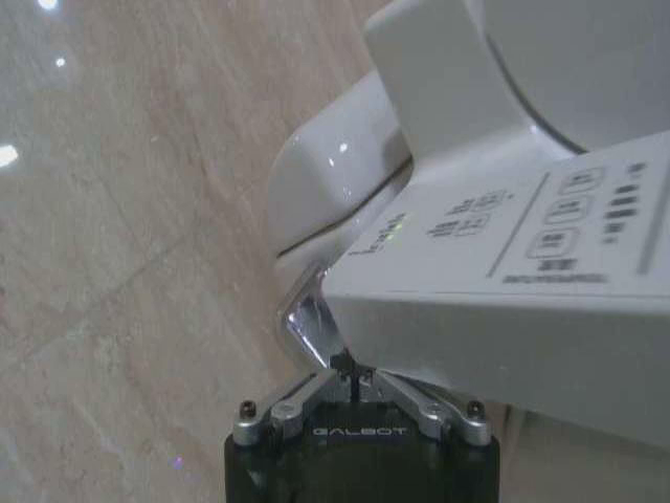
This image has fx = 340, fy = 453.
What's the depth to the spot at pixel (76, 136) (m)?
0.345 m
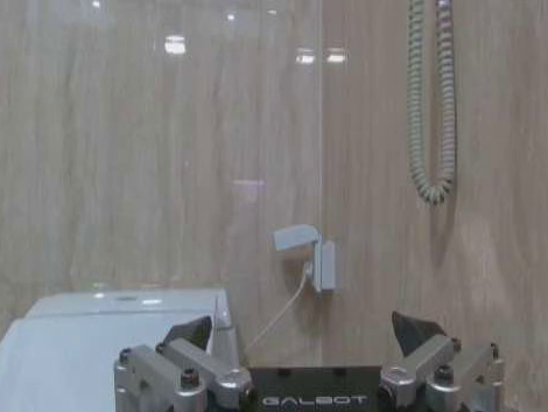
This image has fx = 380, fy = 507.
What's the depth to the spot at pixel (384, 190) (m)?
0.610 m
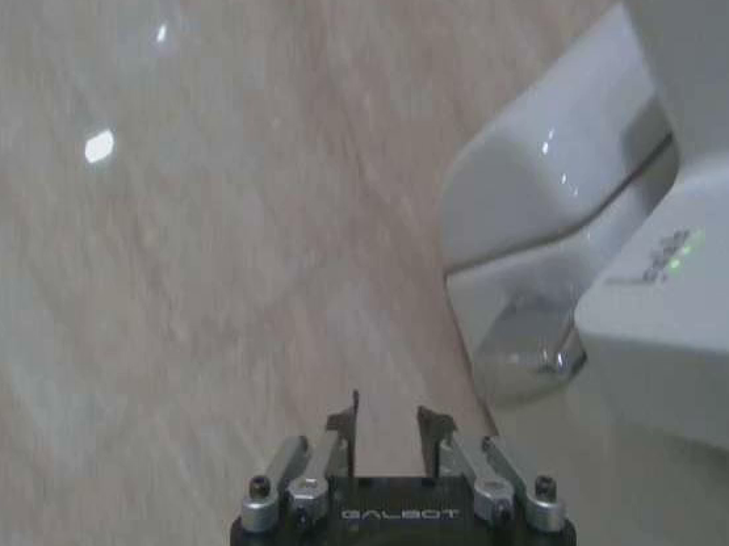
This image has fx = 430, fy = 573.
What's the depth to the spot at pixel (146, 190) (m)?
0.340 m
